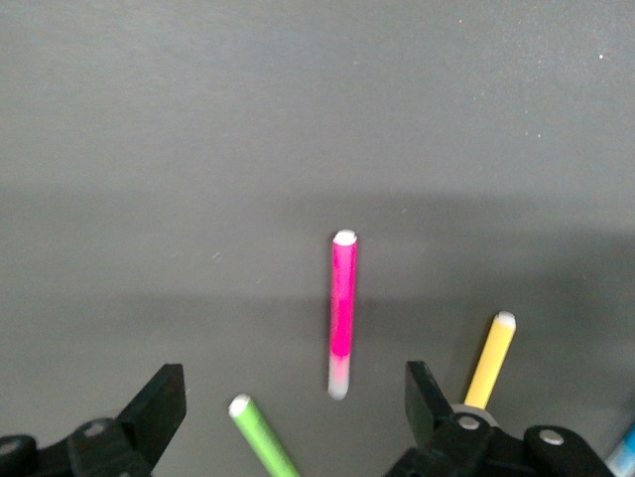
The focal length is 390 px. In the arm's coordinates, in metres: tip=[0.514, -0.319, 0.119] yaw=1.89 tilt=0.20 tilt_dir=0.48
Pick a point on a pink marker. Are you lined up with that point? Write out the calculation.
Pink marker: pixel (344, 242)
Where the gripper would land: (300, 278)
Offset right in the picture ≈ 0.031 m
Offset up in the picture ≈ 0.030 m
Picture right, in the arm's axes = (cos(yaw), sin(yaw)) = (cos(1.89), sin(1.89)) = (-0.314, 0.949)
Picture up, in the arm's axes = (-sin(yaw), cos(yaw)) = (-0.949, -0.314)
Move = offset right * picture right + offset up * picture up = 0.031 * (-0.314, 0.949) + 0.030 * (-0.949, -0.314) = (-0.038, 0.020) m
Goal = tip + move = (0.514, -0.319) + (-0.038, 0.020) = (0.476, -0.299) m
Distance to move = sqrt((-0.038)^2 + 0.020^2) = 0.043 m
Lined up (within 0.02 m)? 0.043 >= 0.02, so no
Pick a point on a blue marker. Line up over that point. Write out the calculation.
Blue marker: pixel (620, 462)
Where the gripper would land: (300, 278)
Offset right in the picture ≈ 0.283 m
Offset up in the picture ≈ -0.188 m
Picture right, in the arm's axes = (cos(yaw), sin(yaw)) = (cos(1.89), sin(1.89)) = (-0.314, 0.949)
Picture up, in the arm's axes = (-sin(yaw), cos(yaw)) = (-0.949, -0.314)
Move = offset right * picture right + offset up * picture up = 0.283 * (-0.314, 0.949) + (-0.188) * (-0.949, -0.314) = (0.090, 0.328) m
Goal = tip + move = (0.514, -0.319) + (0.090, 0.328) = (0.604, 0.009) m
Distance to move = sqrt(0.090^2 + 0.328^2) = 0.340 m
Lined up before moving (within 0.02 m)? 0.340 >= 0.02, so no
